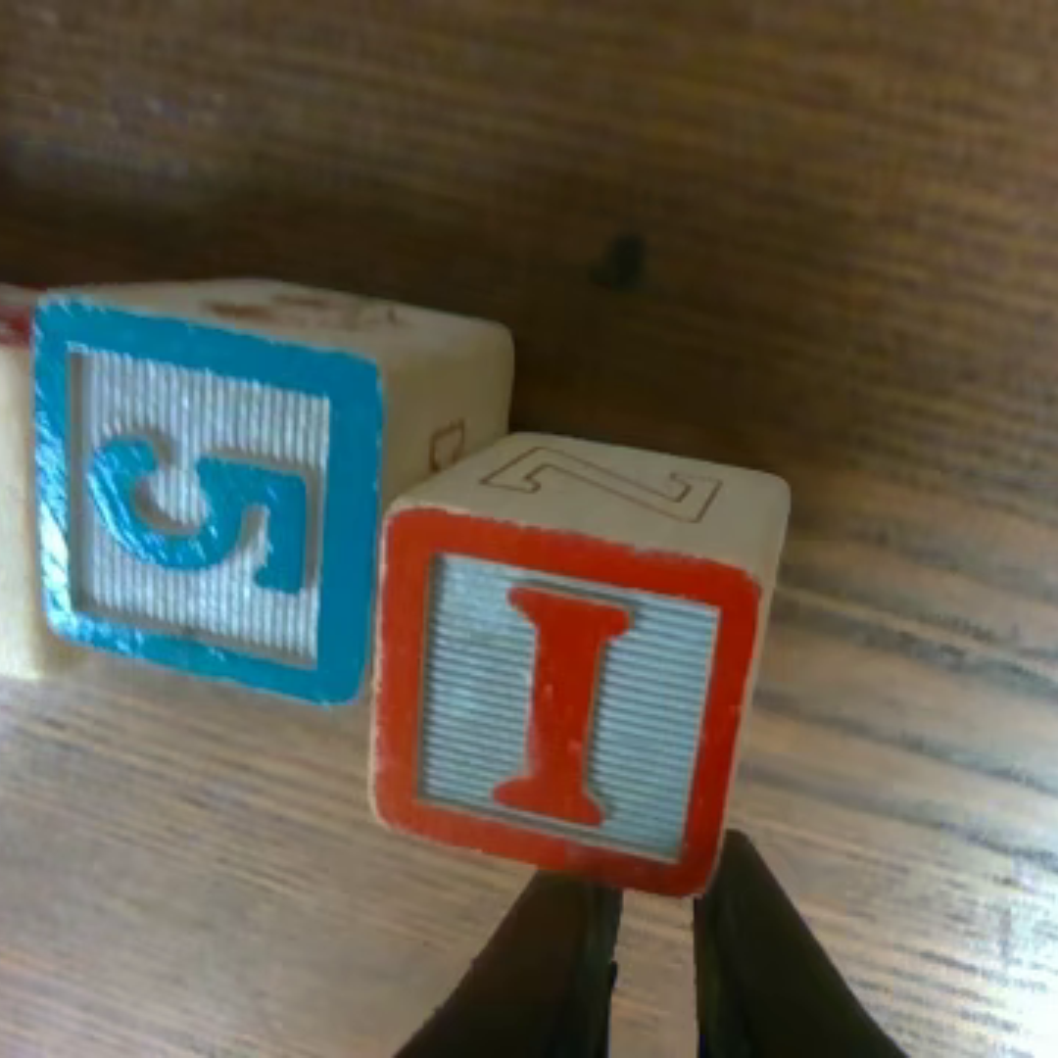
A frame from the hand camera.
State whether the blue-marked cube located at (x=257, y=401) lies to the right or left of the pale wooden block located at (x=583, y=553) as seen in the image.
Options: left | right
left
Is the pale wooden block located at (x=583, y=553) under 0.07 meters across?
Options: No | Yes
Yes
